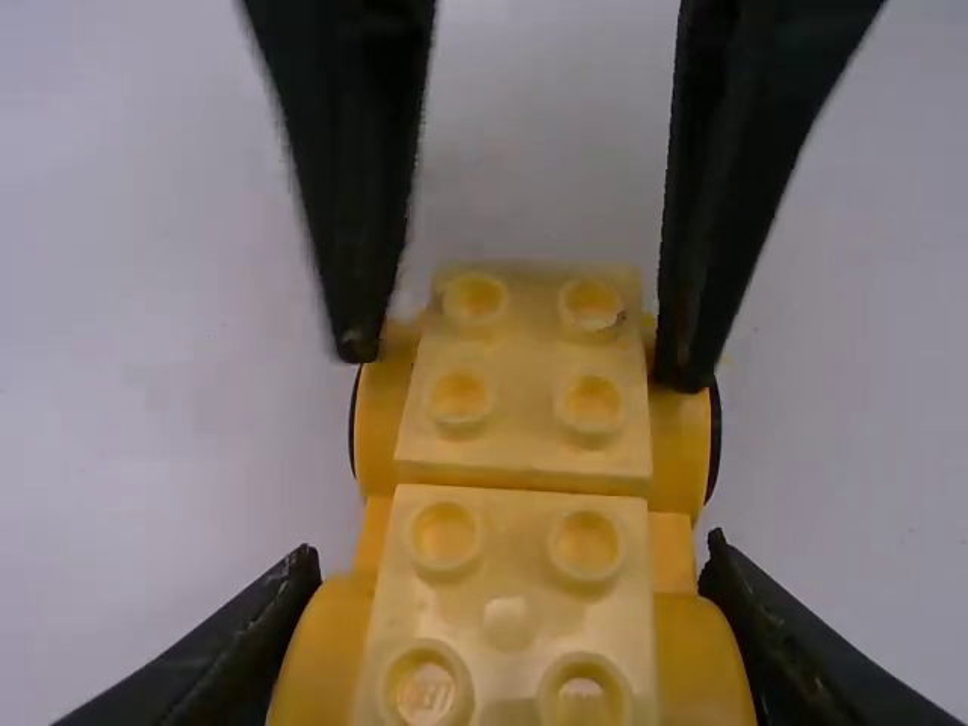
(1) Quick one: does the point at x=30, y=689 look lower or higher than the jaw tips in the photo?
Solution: Lower
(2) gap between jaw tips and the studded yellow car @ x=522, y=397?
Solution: Around 33 millimeters
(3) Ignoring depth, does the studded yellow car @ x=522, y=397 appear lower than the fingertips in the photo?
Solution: No
